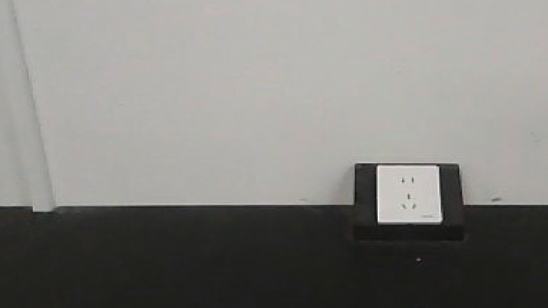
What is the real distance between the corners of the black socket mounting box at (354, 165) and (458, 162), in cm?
14.5
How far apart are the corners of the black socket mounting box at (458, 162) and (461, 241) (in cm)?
11.5
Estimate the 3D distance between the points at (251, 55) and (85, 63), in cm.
22.1
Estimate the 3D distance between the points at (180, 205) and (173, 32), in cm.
25.3
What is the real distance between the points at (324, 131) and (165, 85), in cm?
21.9
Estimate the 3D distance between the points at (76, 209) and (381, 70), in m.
0.482
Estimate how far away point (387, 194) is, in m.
0.938
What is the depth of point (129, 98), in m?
0.939
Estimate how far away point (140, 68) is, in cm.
92.0
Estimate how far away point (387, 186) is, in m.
0.942
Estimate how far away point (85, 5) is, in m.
0.891
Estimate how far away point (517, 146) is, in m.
0.971
